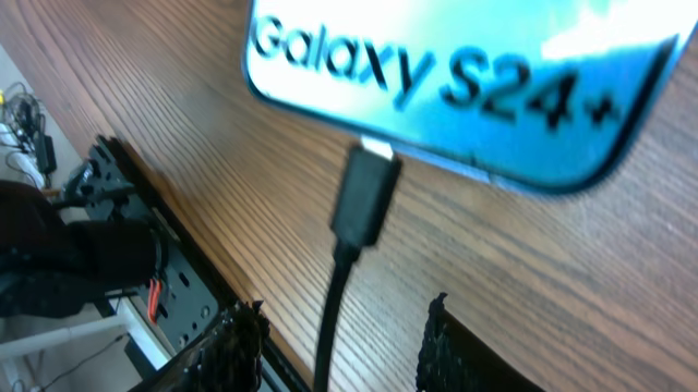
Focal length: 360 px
Q: Which way to the phone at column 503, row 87 from the tool tip, left or right?
A: right
Q: In the picture from the camera on the wrist, what's the up/down difference between the phone and the gripper's direction line? Answer in m. Use signs: + is up.
A: +0.063
